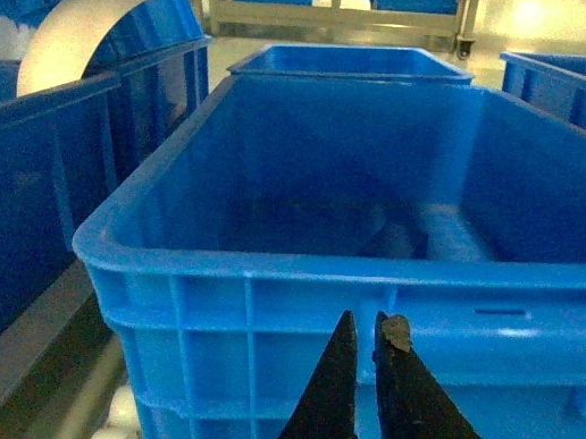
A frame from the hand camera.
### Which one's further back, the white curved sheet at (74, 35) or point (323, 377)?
The white curved sheet at (74, 35).

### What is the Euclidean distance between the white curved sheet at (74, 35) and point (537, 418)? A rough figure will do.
532 mm.

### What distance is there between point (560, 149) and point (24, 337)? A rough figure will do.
437 mm.

